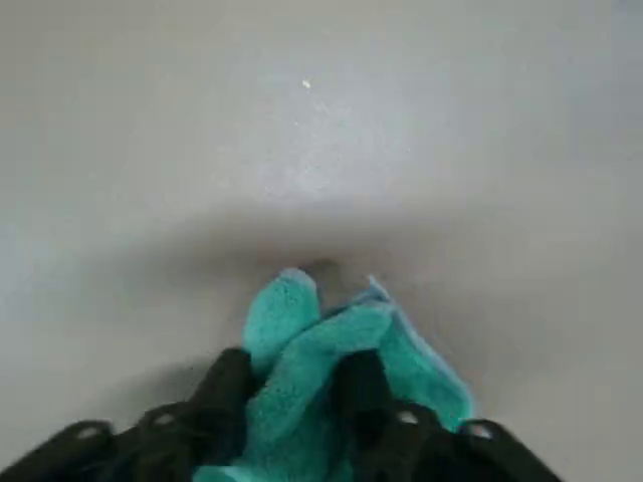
Not the pixel distance, the real one: how far is pixel <52, 40> from pixel <296, 162>? Round it.
=> approx 11 cm
Not the pixel distance, the real one: how far is pixel <431, 32> from pixel <4, 258>? Round it.
=> approx 20 cm
Not the pixel distance, the real one: how far is pixel <12, 218> from pixel <56, 345>? Round it.
=> approx 6 cm
Estimate depth: pixel <4, 258>. Round it.
=> Pixel <4, 258> sits about 16 cm away.
